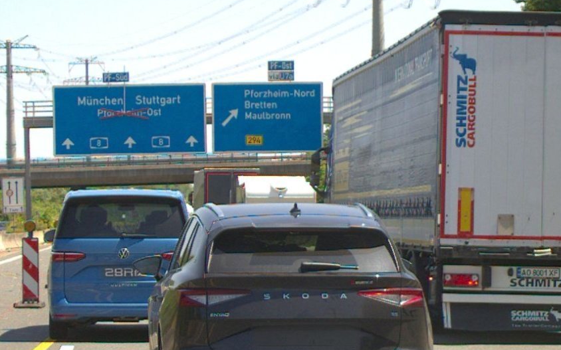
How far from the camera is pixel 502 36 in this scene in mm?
27062

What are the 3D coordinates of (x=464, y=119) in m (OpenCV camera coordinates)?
(2.18, -0.65, 27.02)

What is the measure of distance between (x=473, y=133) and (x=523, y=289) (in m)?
1.95

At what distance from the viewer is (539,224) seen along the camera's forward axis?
27.0 meters

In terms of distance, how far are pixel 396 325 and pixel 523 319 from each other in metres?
13.2

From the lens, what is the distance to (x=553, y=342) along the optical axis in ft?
92.1

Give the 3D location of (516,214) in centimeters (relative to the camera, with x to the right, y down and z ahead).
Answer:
(280, 47, 2704)

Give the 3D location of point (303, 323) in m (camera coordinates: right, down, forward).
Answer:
(0.14, 0.92, 14.22)

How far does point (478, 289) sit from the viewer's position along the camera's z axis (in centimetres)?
2720

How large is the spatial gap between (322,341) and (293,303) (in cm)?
30

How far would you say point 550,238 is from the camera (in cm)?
2709

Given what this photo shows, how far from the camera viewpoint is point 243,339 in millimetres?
14208

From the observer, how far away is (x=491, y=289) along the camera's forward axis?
96.6 feet

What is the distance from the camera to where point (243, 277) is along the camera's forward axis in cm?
1424

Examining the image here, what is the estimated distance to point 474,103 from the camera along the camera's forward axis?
27.1 meters
